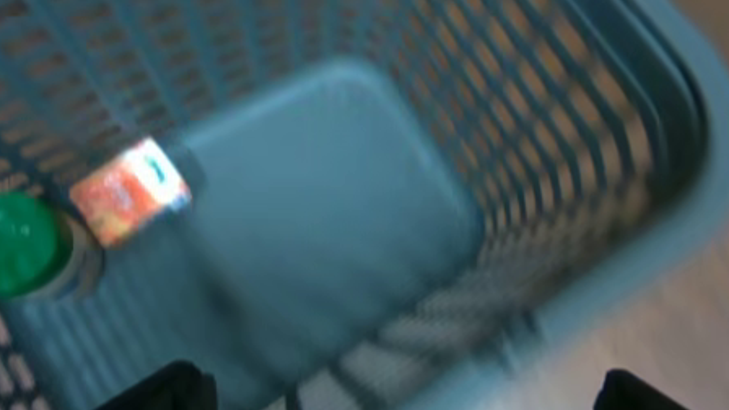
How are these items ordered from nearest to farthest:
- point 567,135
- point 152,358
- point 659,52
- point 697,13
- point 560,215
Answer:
point 659,52, point 567,135, point 560,215, point 152,358, point 697,13

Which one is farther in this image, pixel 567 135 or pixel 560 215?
pixel 560 215

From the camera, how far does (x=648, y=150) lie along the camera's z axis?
257 millimetres

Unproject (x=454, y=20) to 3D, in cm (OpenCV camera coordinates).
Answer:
(6.1, -12.4, 35.2)

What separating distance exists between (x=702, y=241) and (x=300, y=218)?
31.4 cm

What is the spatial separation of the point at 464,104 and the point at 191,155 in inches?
9.14

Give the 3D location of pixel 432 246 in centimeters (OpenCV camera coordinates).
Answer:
(5.9, 3.6, 45.3)

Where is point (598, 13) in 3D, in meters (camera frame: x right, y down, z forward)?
(0.117, -0.096, 0.256)

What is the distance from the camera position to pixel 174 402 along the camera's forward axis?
8.7 cm

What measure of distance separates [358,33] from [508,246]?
0.703ft

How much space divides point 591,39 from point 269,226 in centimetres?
28.8

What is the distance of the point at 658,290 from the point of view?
499mm

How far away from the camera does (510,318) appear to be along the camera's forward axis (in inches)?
8.08

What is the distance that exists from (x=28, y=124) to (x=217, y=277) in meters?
0.171

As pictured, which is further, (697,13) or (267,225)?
(697,13)

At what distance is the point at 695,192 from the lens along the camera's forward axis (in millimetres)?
211

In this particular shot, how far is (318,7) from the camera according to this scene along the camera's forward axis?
0.388 m

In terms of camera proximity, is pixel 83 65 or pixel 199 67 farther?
pixel 199 67

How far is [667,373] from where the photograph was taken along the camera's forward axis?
476 mm

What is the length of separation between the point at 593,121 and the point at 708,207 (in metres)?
0.095

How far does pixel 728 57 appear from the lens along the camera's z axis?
1.852ft

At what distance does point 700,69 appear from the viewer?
226 mm

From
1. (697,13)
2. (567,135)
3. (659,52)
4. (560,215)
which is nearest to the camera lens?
(659,52)
